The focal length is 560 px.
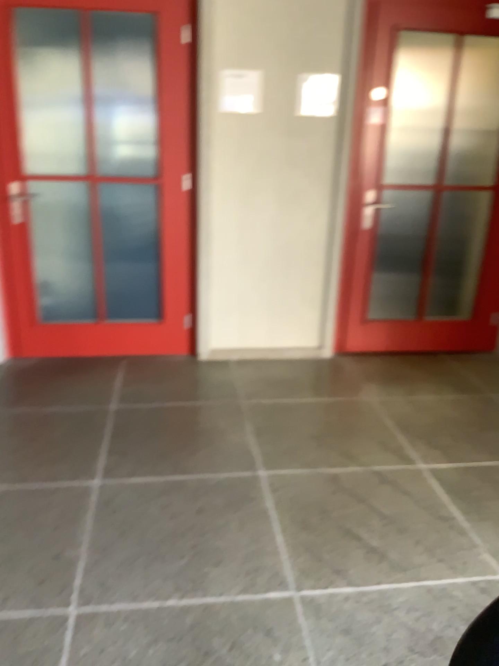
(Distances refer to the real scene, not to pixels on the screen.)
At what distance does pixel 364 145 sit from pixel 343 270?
78 cm

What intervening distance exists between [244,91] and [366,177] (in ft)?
2.99

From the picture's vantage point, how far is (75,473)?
239 centimetres

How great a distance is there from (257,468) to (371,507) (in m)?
0.52

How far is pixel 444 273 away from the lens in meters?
4.15

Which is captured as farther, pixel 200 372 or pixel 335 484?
pixel 200 372

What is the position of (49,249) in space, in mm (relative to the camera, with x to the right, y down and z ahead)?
(-1502, -606, 4199)

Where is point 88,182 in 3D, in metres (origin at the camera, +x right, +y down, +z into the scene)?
(-0.95, -0.87, 3.28)

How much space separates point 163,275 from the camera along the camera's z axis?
3.50m

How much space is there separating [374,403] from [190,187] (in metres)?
1.66

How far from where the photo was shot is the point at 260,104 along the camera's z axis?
320 cm

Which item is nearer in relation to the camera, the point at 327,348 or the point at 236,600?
the point at 236,600

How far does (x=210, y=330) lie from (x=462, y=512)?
6.22 feet

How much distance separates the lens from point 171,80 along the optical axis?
10.3 feet

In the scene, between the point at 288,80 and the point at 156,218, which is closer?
the point at 288,80

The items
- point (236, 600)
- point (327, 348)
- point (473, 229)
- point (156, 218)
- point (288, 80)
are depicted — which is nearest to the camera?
point (236, 600)

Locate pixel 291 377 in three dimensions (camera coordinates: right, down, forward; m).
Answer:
(0.25, 0.28, 3.41)

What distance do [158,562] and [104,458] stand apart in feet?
2.34

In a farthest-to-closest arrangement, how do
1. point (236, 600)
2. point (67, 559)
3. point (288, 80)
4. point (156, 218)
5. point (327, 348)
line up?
point (327, 348) > point (156, 218) > point (288, 80) > point (67, 559) > point (236, 600)

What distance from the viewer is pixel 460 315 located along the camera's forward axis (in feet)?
13.5

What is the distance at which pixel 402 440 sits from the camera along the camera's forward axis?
109 inches

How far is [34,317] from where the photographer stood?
3512 millimetres

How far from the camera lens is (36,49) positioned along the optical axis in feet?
12.3
